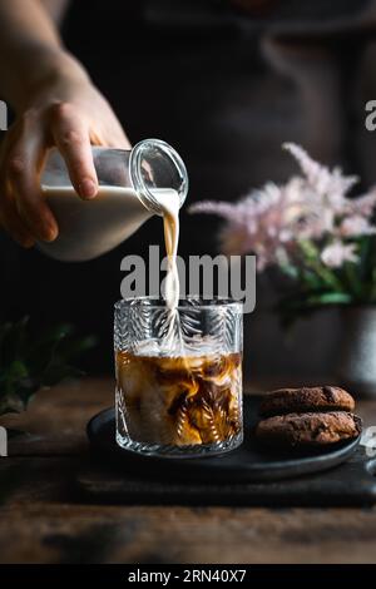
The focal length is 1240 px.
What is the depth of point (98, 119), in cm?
90.4
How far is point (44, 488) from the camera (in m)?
0.754
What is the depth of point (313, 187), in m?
1.032
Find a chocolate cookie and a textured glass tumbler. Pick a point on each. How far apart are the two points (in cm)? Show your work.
Chocolate cookie: pixel (308, 429), depth ~ 76.3 cm
Textured glass tumbler: pixel (179, 377), depth ~ 77.4 cm
Gap across the image ~ 8.6 cm
Depth gap = 77.4 - 76.3 = 1.1 cm
Distance = sqrt(gap across the image**2 + depth gap**2) = sqrt(8.6**2 + 1.1**2) = 8.7 cm
